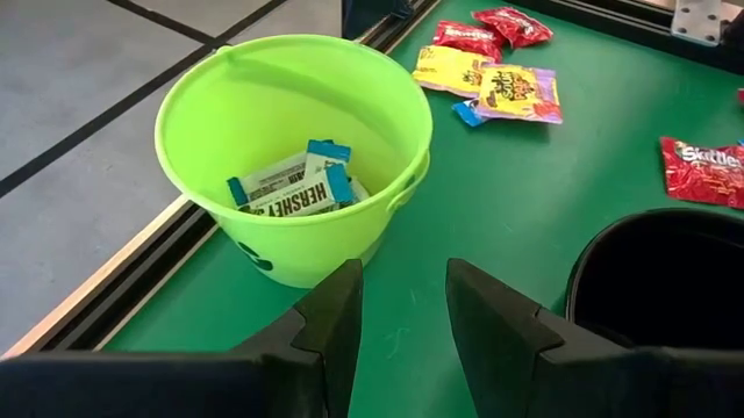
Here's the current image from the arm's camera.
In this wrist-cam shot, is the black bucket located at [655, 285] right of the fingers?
Yep

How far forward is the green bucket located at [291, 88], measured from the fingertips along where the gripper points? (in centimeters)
Moving straight along its axis, the tool tip reaches the level of the green bucket located at [291, 88] after 17 cm.

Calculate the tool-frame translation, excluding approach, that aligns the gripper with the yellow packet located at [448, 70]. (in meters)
Aligning the claw with the yellow packet located at [448, 70] in the gripper frame takes 0.07 m to the right and 0.06 m up.

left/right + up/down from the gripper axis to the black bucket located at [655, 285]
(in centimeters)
Aligning the claw with the black bucket located at [655, 285] in the gripper frame takes 15 cm to the right and 5 cm down.

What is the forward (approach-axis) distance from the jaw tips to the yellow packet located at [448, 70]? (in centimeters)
The axial distance from the jaws to the yellow packet located at [448, 70] is 33 cm.

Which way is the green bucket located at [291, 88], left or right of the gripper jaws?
In this image, the green bucket located at [291, 88] sits on the gripper's left.

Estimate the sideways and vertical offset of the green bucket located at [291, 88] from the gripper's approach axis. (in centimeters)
The alignment correction needed for the green bucket located at [291, 88] in the gripper frame is 7 cm to the left and 5 cm up.

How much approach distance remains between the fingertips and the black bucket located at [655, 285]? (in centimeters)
Depth-wise, along the approach, the black bucket located at [655, 285] lies in front of the fingers by 9 cm.

